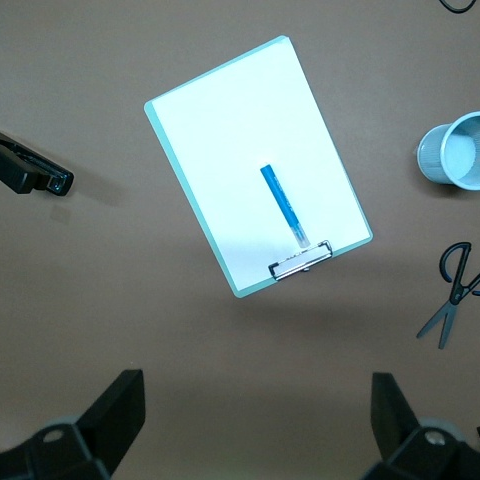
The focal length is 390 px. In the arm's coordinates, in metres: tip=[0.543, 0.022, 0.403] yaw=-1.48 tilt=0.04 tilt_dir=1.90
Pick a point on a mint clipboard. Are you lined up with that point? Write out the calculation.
Mint clipboard: at (236, 120)
Spot straight below the gripper: (286, 248)
Offset right in the picture ≈ -0.068 m
Offset up in the picture ≈ 0.182 m
Picture right, in the arm's axes = (cos(yaw), sin(yaw)) = (cos(-1.48), sin(-1.48)) = (0.091, -0.996)
Picture up, in the arm's axes = (-sin(yaw), cos(yaw)) = (0.996, 0.091)
Move = offset right * picture right + offset up * picture up = -0.068 * (0.091, -0.996) + 0.182 * (0.996, 0.091) = (0.175, 0.084) m
Target = tip + move = (0.543, 0.022) + (0.175, 0.084) = (0.718, 0.106) m
Length of the move = sqrt(0.175^2 + 0.084^2) = 0.194 m
Lined up (within 0.02 m)? 0.194 >= 0.02, so no
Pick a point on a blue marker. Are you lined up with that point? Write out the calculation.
Blue marker: at (285, 205)
Spot straight below the gripper: (286, 248)
Offset right in the picture ≈ -0.001 m
Offset up in the picture ≈ 0.062 m
Picture right, in the arm's axes = (cos(yaw), sin(yaw)) = (cos(-1.48), sin(-1.48)) = (0.091, -0.996)
Picture up, in the arm's axes = (-sin(yaw), cos(yaw)) = (0.996, 0.091)
Move = offset right * picture right + offset up * picture up = -0.001 * (0.091, -0.996) + 0.062 * (0.996, 0.091) = (0.062, 0.007) m
Target = tip + move = (0.543, 0.022) + (0.062, 0.007) = (0.605, 0.029) m
Length of the move = sqrt(0.062^2 + 0.007^2) = 0.062 m
Lined up (within 0.02 m)? 0.062 >= 0.02, so no
